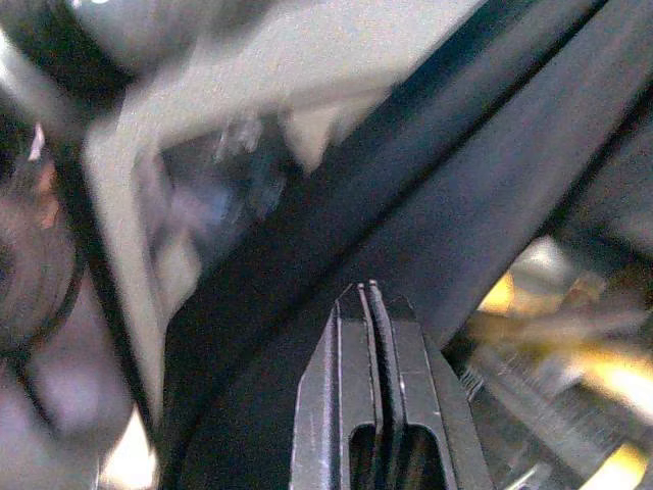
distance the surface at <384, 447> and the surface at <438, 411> 1.0 cm
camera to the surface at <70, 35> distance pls 15.9 cm
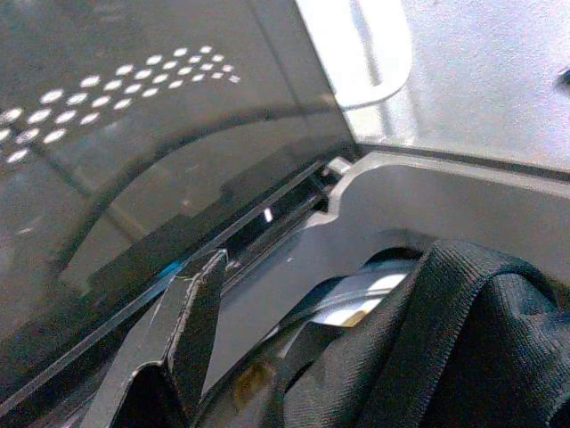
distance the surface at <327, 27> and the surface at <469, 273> 52.3 cm
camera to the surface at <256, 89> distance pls 28.9 cm
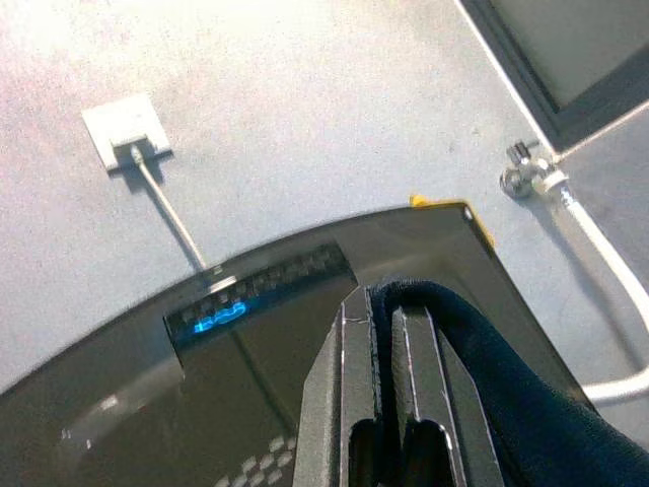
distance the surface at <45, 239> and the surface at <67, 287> 6.1 cm
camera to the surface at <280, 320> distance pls 31.9 cm
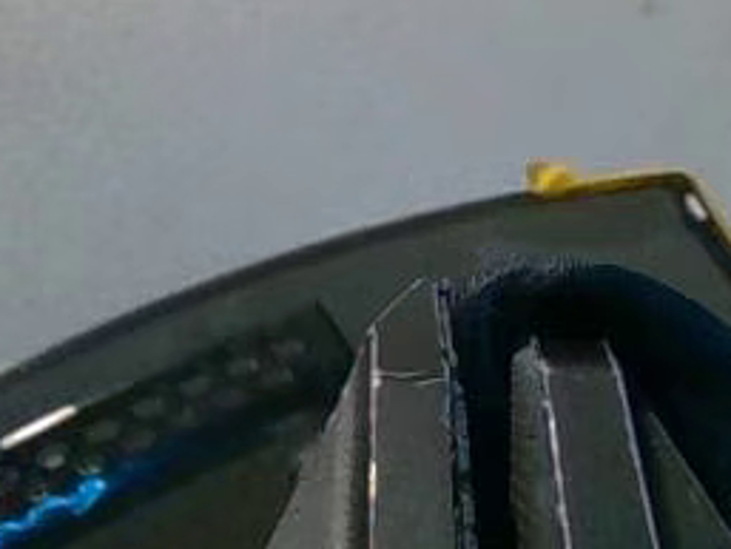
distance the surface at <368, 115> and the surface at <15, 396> 27.9 cm
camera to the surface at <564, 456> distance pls 7.9 cm
